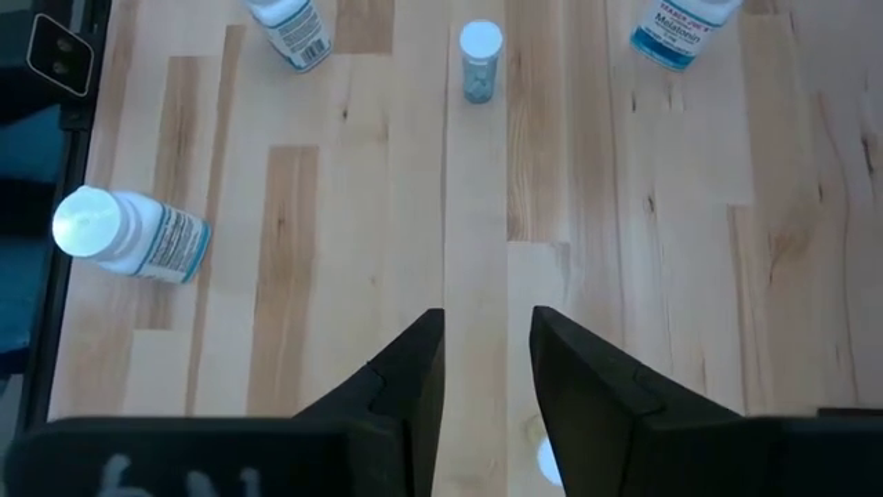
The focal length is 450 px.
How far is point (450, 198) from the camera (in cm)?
32.3
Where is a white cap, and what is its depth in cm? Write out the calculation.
Position in the image: (479, 35)
Edge pixels: (460, 40), (502, 40)
Size in the image = 502 - 460 = 42 px
Physical size ~ 2.6 cm
Depth = focal length * physical size / size in the image = 450 * 2.6 / 42 = 27.9 cm
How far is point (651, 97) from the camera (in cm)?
32.8
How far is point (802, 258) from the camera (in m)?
0.303
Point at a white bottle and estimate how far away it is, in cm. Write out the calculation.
Position in the image: (120, 229)
Edge pixels: (116, 272), (142, 195)
Size in the image = sqrt((142 - 116)**2 + (272 - 195)**2) = 81 px
Physical size ~ 4.8 cm
Depth = focal length * physical size / size in the image = 450 * 4.8 / 81 = 26.7 cm
